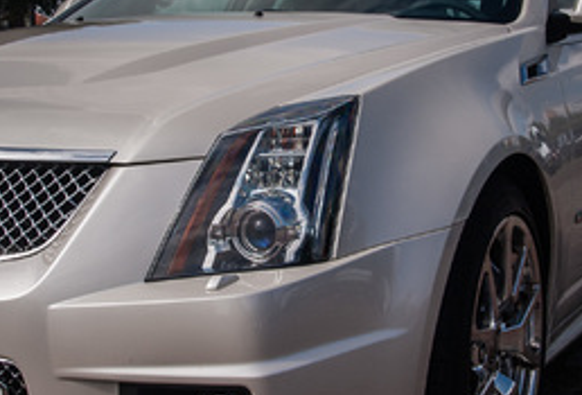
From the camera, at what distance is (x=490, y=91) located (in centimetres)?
281

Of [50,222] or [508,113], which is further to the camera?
[508,113]

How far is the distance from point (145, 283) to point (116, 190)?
7.7 inches

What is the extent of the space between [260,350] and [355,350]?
227mm

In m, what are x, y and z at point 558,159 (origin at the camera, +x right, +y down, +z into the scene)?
(0.77, -0.11, 3.14)

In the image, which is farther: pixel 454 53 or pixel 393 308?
pixel 454 53

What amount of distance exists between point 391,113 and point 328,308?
480 mm

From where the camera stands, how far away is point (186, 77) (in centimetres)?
251

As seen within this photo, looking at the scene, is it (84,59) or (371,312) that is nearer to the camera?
(371,312)

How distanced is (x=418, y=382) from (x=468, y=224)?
405 mm

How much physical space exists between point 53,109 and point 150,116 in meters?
0.24

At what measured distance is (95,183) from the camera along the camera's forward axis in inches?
86.5

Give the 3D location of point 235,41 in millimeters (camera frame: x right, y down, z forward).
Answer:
(-150, -421, 2923)

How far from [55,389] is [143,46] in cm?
110

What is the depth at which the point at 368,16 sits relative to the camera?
3405 mm

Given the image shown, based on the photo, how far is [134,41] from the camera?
3.02 m

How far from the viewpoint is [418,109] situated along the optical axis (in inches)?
97.5

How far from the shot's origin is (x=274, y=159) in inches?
88.3

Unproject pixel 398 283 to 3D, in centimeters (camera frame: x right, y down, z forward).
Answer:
(22, 18, 230)

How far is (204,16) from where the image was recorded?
11.6ft

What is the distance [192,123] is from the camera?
7.42ft
